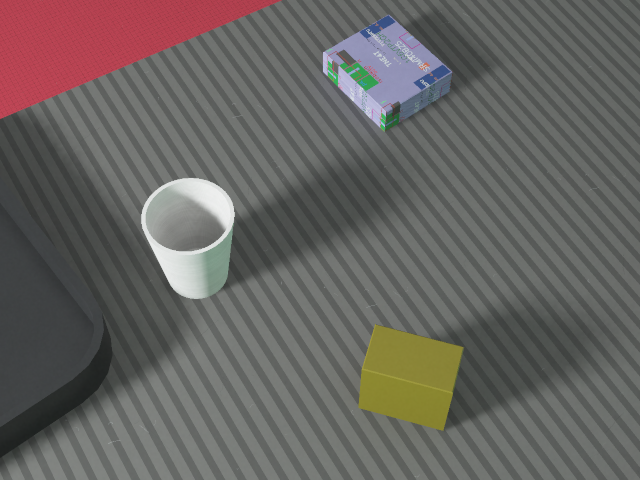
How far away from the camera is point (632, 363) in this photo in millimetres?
820

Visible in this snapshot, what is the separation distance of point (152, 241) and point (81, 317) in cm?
10.3

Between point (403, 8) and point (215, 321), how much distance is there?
0.375 m

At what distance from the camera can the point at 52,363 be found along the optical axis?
814 millimetres

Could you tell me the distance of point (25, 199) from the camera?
899 millimetres

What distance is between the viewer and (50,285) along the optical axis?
851 millimetres

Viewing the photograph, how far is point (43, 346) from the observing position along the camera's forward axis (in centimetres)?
82.2

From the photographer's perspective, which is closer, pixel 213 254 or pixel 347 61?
pixel 213 254

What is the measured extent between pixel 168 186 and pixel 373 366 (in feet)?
0.682

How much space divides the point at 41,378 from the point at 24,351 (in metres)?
0.028

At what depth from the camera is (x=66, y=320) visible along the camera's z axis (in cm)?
83.4

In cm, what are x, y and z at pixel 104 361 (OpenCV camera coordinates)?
(-16.1, 9.1, 79.8)

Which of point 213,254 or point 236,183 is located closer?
point 213,254

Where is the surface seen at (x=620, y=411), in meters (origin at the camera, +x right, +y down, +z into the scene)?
(0.224, 0.128, 0.798)

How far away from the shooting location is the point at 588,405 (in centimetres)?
80.1

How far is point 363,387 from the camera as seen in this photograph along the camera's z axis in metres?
0.766
